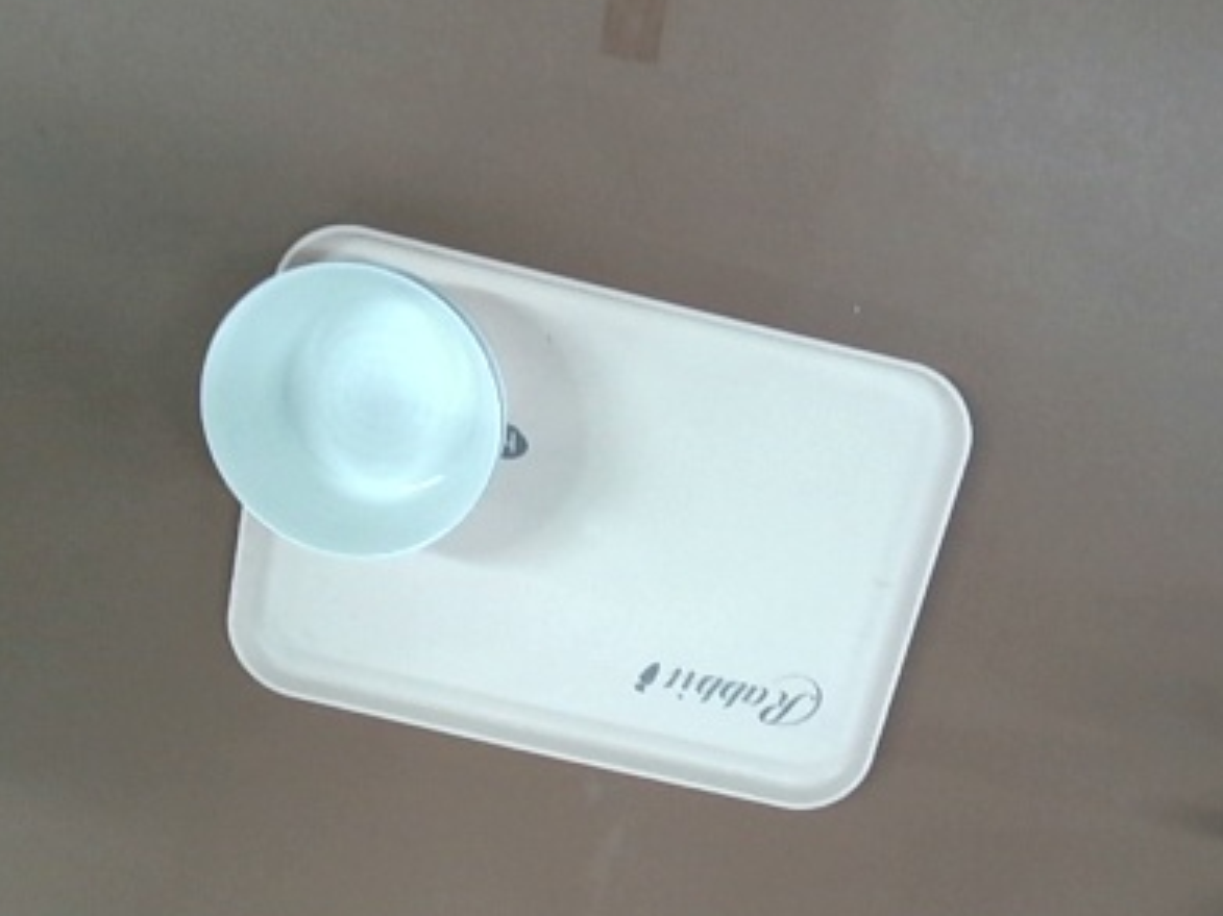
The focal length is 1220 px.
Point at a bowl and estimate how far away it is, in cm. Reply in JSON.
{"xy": [345, 407], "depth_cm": 51.7}
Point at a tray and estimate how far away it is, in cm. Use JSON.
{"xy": [720, 533], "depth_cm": 55.3}
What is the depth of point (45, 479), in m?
0.552
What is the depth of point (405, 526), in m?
0.508
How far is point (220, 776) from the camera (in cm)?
59.4
